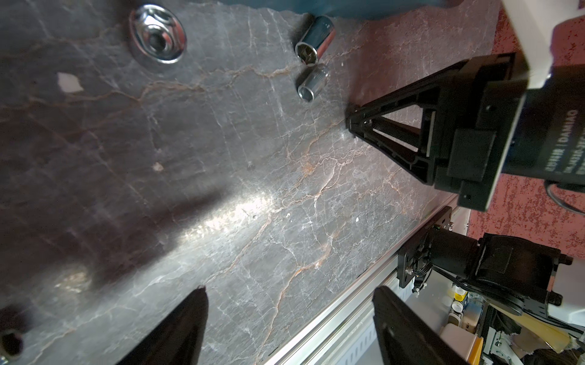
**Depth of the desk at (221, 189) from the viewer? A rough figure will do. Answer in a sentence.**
The distance from the camera to the desk at (221, 189) is 13 cm.

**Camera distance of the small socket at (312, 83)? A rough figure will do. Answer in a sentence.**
The small socket at (312, 83) appears at a camera distance of 14 cm.

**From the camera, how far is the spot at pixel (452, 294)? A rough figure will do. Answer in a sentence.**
The spot at pixel (452, 294) sits 63 cm from the camera.

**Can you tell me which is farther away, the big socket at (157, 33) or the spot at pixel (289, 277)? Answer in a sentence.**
Ranking the big socket at (157, 33) and the spot at pixel (289, 277) by depth, the farther comes out as the spot at pixel (289, 277).

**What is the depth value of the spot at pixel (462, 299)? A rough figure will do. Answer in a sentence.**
Looking through the camera, the spot at pixel (462, 299) is about 64 cm away.

